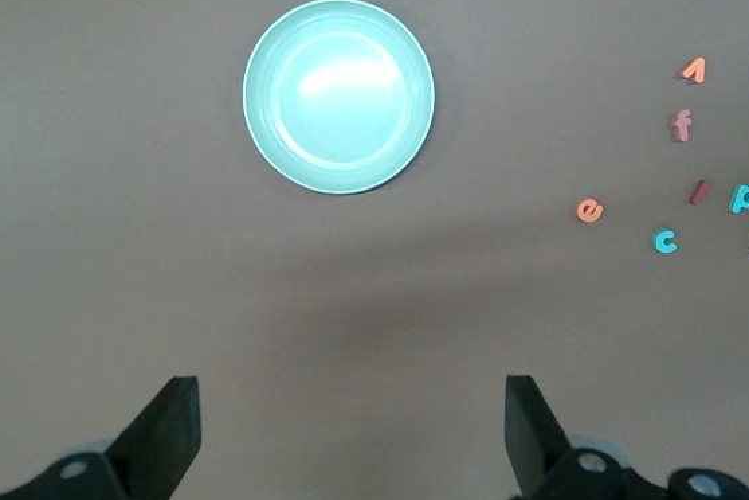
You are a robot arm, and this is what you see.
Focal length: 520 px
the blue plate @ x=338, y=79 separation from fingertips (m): 0.423
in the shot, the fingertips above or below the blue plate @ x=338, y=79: below
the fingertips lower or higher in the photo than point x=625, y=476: higher
